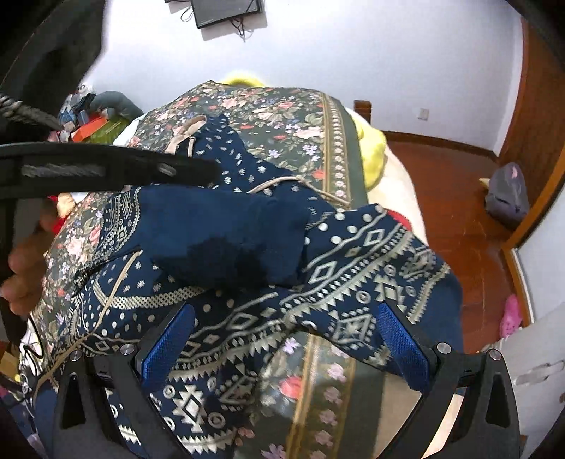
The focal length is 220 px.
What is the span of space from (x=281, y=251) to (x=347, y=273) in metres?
0.062

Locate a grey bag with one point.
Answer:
[507,197]

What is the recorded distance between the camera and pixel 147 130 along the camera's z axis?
577mm

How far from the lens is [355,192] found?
0.289 metres

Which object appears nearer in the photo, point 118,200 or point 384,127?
point 118,200

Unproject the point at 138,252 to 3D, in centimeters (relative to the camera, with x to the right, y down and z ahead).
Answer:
(-20.6, 2.0, 25.5)

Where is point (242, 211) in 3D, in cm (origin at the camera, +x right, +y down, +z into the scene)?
(-3.9, -2.5, 19.7)

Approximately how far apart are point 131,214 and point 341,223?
35.1 centimetres

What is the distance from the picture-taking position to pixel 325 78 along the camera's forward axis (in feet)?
3.623

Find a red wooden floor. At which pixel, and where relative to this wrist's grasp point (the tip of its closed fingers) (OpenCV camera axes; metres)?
(459,219), offset (0.960, -0.142, 0.777)

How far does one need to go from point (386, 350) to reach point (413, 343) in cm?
9.4

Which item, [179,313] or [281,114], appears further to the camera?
[281,114]

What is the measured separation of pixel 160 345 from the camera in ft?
0.227

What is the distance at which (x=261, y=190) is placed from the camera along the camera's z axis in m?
0.257

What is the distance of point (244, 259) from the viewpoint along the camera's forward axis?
7.42 inches

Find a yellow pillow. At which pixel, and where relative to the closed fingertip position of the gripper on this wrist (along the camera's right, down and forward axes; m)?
(374, 155), offset (0.160, -0.186, 0.217)

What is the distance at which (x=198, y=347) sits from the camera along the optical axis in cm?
16.2

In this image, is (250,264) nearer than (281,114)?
Yes

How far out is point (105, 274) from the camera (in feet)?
0.807
